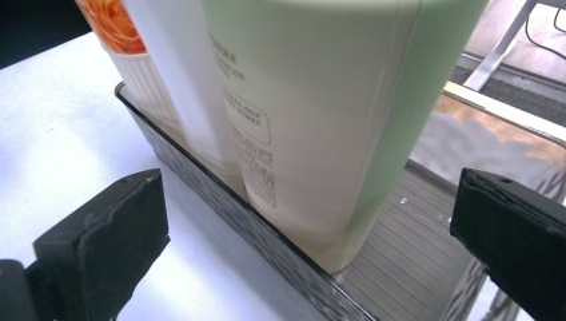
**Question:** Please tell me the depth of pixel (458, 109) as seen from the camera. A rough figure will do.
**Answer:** 200 mm.

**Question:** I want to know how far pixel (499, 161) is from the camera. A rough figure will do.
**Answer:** 201 mm.

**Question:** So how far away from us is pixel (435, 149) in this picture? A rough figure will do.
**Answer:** 231 mm.

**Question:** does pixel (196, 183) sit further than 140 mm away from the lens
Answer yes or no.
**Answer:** Yes.

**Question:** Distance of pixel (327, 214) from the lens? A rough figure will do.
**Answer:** 115 mm.

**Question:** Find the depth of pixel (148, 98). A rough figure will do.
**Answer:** 185 mm.

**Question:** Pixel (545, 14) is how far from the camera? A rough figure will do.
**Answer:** 1528 mm.

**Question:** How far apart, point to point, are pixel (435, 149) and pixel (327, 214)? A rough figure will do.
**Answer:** 159 mm.

